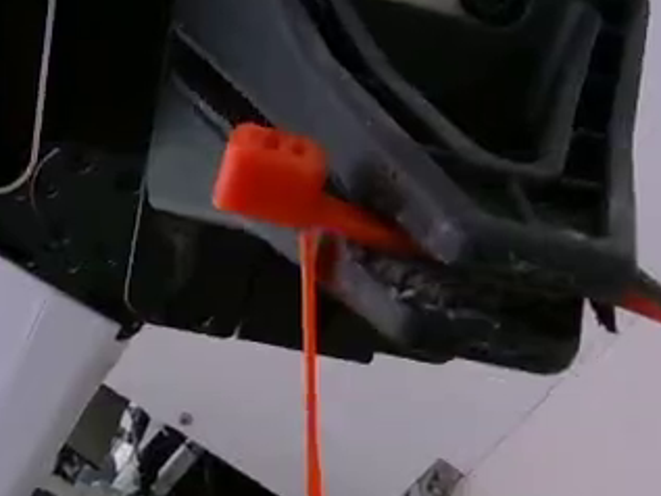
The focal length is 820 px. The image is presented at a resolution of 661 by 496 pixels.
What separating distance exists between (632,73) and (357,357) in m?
0.078

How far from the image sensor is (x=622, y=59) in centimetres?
10.6

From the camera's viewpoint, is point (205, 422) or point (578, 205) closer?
point (578, 205)

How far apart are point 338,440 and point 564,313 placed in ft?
2.856

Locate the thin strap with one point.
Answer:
[309,455]

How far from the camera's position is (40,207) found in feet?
0.767

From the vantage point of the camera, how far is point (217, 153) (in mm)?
111

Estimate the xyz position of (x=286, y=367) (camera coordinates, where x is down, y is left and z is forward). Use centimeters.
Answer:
(13.0, 4.7, 87.3)

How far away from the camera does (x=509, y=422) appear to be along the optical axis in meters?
0.897

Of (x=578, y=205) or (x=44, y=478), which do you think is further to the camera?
(x=44, y=478)

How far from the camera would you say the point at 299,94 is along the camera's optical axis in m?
0.087

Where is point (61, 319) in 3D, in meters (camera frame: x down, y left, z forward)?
(0.023, 0.086, 0.259)

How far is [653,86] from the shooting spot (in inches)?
31.23

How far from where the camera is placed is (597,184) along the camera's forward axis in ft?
0.255

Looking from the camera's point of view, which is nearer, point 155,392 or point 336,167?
point 336,167

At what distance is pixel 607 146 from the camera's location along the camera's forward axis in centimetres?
8.7

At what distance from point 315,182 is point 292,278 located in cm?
7.6

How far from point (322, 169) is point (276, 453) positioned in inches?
34.67
